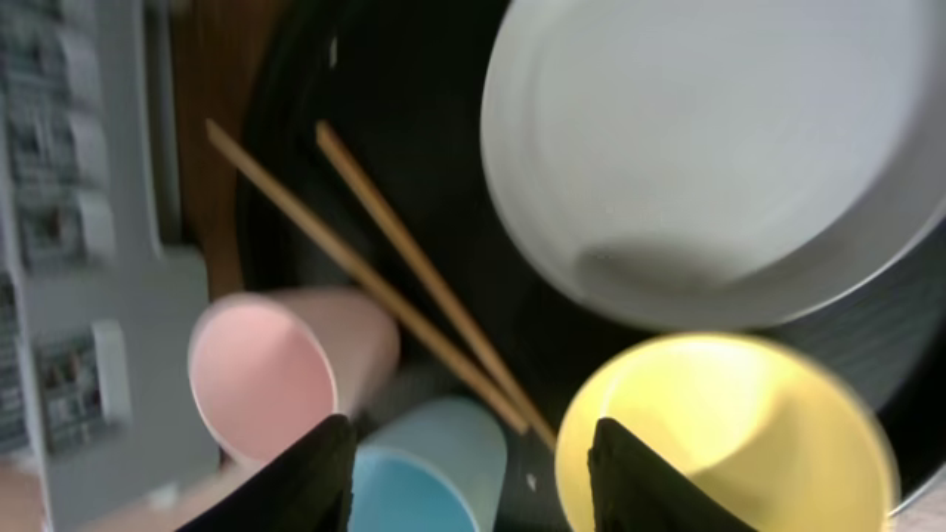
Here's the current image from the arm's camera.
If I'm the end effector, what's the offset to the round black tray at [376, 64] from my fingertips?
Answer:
left by 5.2 cm, up by 6.3 cm and forward by 20.8 cm
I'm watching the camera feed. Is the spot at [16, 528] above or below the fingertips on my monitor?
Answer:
below
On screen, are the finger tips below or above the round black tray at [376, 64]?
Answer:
below
